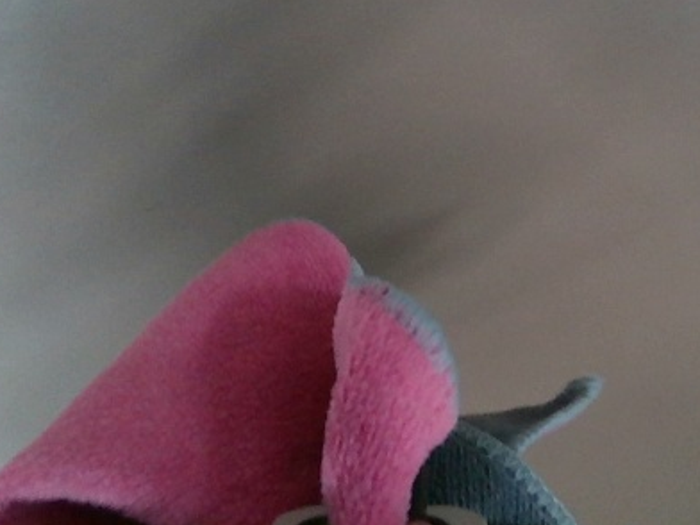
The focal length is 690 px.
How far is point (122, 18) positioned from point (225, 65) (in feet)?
0.15

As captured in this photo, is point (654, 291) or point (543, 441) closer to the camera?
point (654, 291)

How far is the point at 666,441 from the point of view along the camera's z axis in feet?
1.57

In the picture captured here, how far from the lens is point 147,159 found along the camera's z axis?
356mm

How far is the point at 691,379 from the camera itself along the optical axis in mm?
432

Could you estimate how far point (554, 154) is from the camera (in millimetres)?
330

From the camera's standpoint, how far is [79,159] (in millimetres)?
360

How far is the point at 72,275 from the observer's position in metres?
0.41

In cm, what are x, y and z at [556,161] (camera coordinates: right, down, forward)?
(10.3, -5.0, 33.3)

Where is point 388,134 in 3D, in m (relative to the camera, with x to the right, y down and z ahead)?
(0.019, -0.062, 0.333)

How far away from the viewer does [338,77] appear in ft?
1.03

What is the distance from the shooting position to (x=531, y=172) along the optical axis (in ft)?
1.11

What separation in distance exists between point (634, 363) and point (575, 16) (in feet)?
0.78

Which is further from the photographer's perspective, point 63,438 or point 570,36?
point 570,36

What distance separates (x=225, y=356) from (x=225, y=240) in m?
0.20

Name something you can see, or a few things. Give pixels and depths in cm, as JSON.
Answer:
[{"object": "cloth", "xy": [200, 416], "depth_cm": 18.2}]

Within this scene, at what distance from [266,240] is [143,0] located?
0.14 meters

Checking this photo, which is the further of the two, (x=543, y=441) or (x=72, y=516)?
(x=543, y=441)
